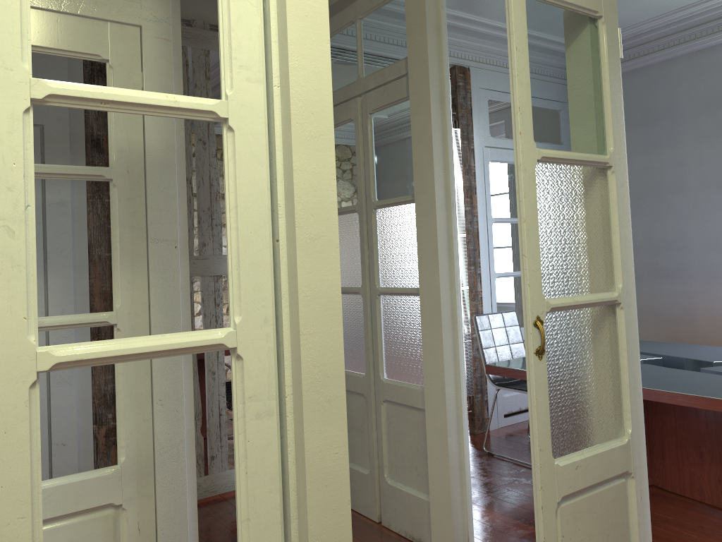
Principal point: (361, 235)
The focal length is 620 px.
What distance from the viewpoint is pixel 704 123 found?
15.2 ft

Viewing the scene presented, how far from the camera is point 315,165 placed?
1256 mm

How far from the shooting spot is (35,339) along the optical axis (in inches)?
39.3

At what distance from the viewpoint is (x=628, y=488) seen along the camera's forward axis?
1946 millimetres

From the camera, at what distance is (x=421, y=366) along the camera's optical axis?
2.87m

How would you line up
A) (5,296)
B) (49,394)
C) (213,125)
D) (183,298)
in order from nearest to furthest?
(5,296), (183,298), (49,394), (213,125)

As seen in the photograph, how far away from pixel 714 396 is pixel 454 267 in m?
1.27

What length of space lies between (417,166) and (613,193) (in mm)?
941

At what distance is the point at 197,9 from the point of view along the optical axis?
12.3ft

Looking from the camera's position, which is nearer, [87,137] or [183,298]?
[183,298]

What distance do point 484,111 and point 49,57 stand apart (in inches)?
122

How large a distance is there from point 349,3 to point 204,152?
1192 millimetres

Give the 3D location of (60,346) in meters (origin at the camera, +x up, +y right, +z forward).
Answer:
(-0.18, -0.49, 1.02)

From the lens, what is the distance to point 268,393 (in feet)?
3.97

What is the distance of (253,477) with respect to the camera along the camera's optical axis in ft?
3.87

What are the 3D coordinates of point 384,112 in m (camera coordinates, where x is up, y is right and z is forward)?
(0.61, 0.12, 3.07)

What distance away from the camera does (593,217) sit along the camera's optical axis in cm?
193

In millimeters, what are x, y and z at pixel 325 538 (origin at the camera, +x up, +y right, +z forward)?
(-588, -69, 1216)

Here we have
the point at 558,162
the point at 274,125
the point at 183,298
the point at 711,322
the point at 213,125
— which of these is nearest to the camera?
the point at 274,125

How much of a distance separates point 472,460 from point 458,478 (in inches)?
60.8

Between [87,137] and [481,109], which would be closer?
[87,137]

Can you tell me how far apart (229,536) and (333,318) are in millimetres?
2309

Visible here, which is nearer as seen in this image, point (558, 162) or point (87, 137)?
point (558, 162)
